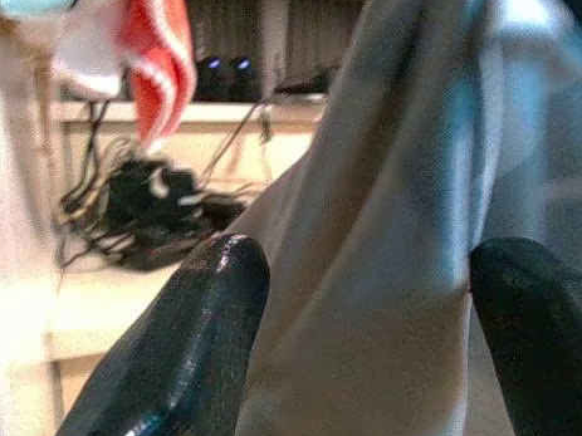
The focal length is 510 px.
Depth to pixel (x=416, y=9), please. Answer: 92 mm
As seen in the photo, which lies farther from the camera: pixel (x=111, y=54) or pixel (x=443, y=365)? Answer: pixel (x=111, y=54)
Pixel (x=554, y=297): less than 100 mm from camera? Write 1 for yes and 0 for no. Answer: 1
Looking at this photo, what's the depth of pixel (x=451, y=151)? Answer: 87 mm
